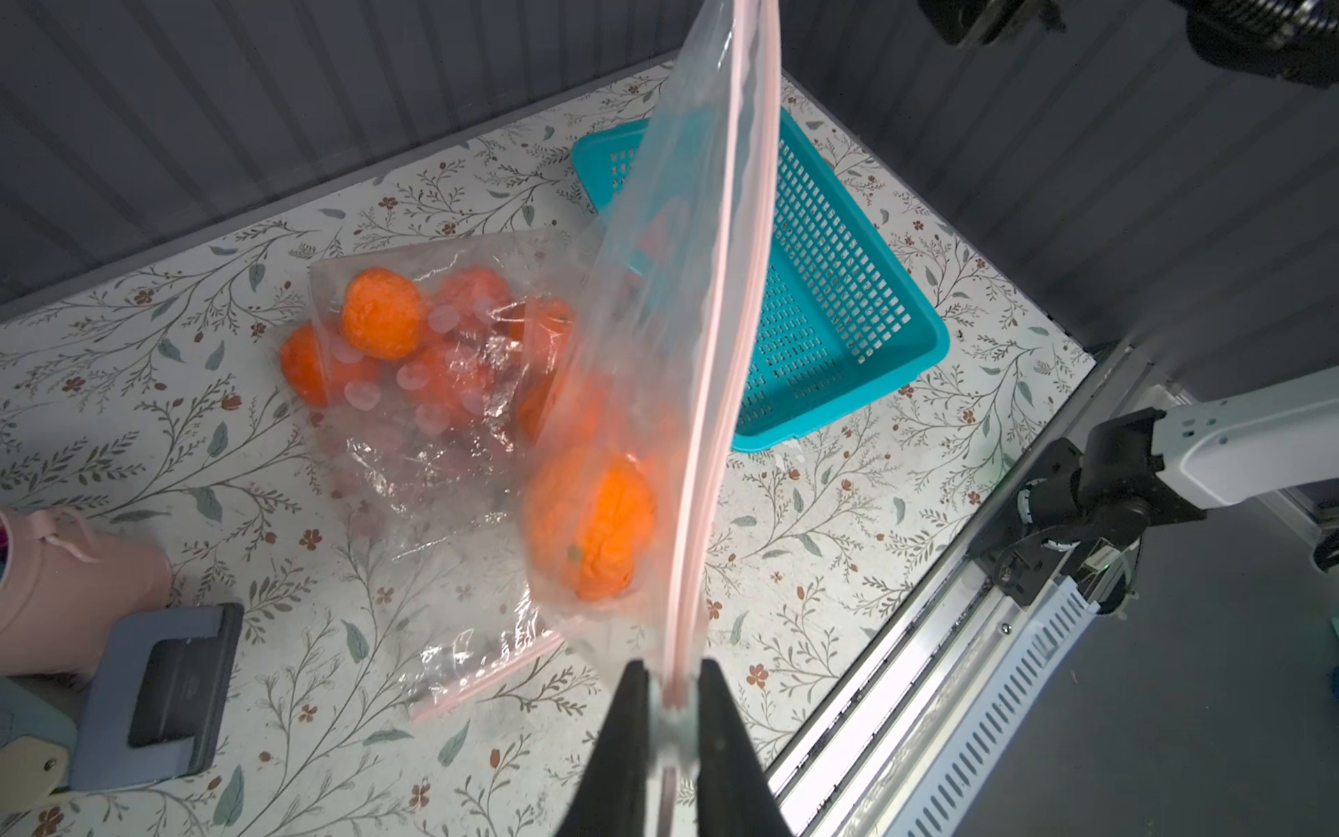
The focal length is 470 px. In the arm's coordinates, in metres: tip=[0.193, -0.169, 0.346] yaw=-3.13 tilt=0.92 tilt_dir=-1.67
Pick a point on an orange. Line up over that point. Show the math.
Orange: at (383, 303)
Going straight down, the gripper lands at: (670, 683)
Gap right in the image ≈ -0.188 m
Gap up in the image ≈ 0.231 m
Image right, in the arm's axes = (cos(yaw), sin(yaw)) = (cos(-3.13), sin(-3.13)) = (-1.000, -0.012)
Image up, in the arm's axes = (-sin(yaw), cos(yaw)) = (0.012, -1.000)
Move = gap right · image right + gap up · image up = -0.188 · (-1.000, -0.012) + 0.231 · (0.012, -1.000) = (0.191, -0.229) m
New position = tip + move = (0.193, -0.169) + (0.191, -0.229) = (0.384, -0.398) m
Distance to move = √(0.191² + (-0.229)²) = 0.298 m
Lined up already (within 0.02 m)? 0.298 ≥ 0.02, so no
